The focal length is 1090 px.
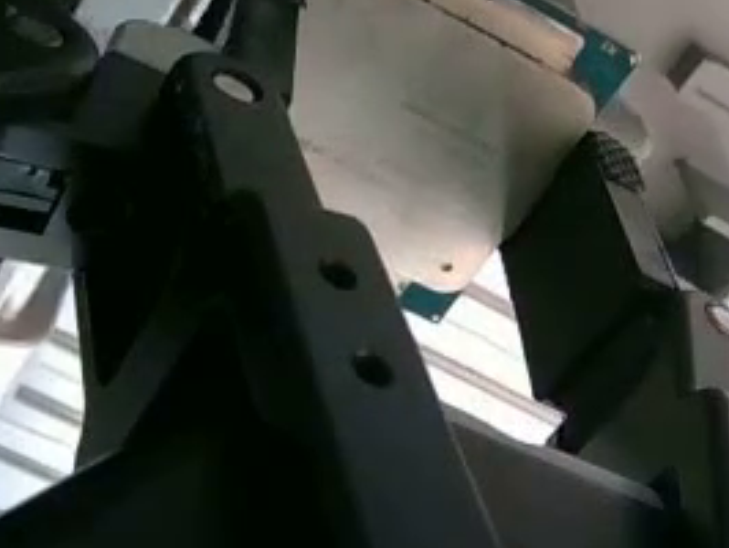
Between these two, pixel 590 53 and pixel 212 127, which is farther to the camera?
pixel 590 53

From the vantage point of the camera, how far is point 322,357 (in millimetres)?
80

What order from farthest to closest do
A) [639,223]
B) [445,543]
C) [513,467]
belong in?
[639,223]
[513,467]
[445,543]

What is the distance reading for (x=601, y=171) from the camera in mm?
146

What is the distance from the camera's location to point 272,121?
109 millimetres

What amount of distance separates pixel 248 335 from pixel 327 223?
0.051ft

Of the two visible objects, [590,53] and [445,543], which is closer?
[445,543]

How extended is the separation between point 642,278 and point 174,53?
62 millimetres

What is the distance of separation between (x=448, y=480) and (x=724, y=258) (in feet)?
1.21

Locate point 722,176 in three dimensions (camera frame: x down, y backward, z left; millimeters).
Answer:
(-39, -428, -141)

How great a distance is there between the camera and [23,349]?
0.27 m

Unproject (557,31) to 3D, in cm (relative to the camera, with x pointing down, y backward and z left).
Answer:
(-3.3, -14.4, -2.6)

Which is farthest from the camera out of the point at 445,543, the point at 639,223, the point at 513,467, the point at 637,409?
the point at 639,223

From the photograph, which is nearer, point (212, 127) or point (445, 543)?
point (445, 543)

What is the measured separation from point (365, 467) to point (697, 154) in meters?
0.38

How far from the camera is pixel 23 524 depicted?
0.07 m

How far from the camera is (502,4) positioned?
0.14m

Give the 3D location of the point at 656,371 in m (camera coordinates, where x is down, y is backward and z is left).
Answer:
(0.010, -0.120, -0.032)

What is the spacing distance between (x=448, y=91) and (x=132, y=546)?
8.8 cm

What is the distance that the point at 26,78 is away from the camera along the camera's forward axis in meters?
0.10

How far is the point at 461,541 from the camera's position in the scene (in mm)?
72

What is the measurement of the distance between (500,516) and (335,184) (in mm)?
74

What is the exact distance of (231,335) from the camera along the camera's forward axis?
8.8 cm
